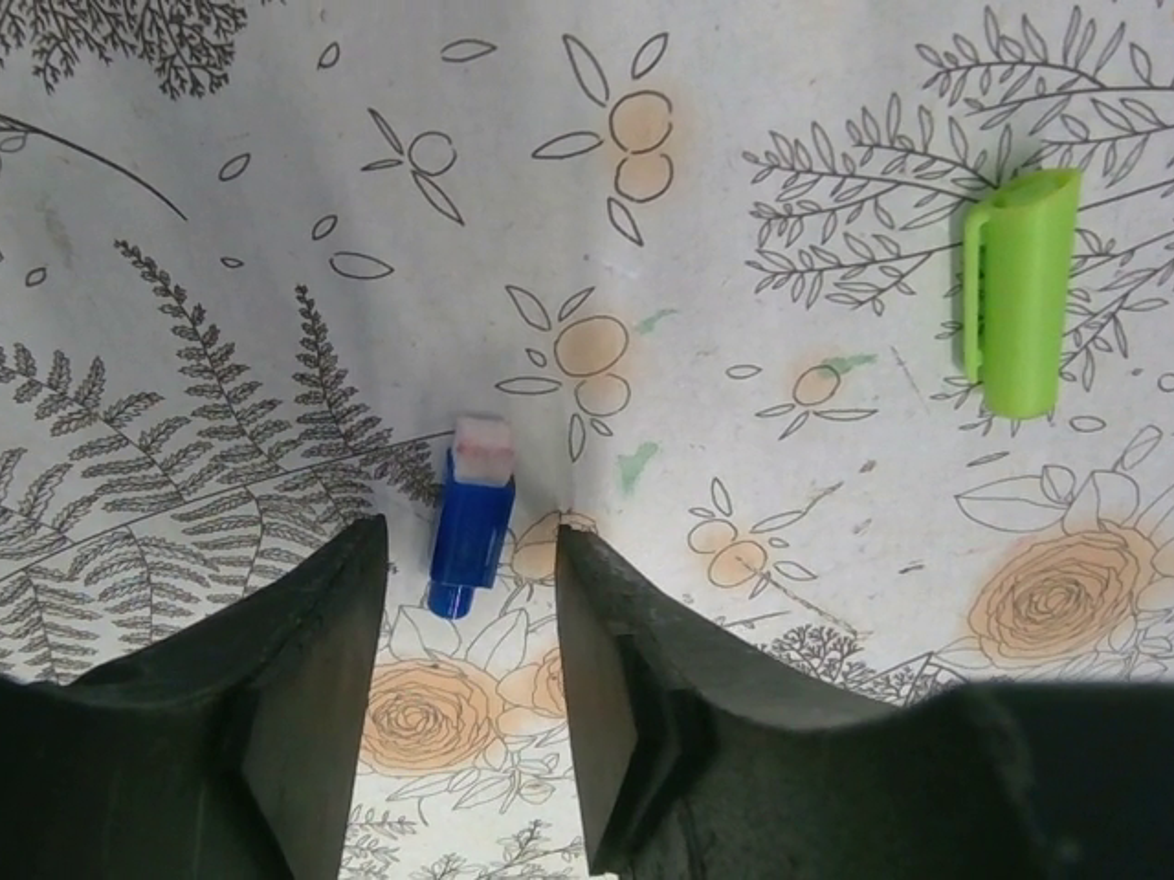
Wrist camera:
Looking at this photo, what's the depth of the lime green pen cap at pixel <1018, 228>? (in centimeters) 11.9
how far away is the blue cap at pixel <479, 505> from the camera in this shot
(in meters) 0.142
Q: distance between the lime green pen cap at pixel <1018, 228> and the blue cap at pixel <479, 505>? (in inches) 3.8
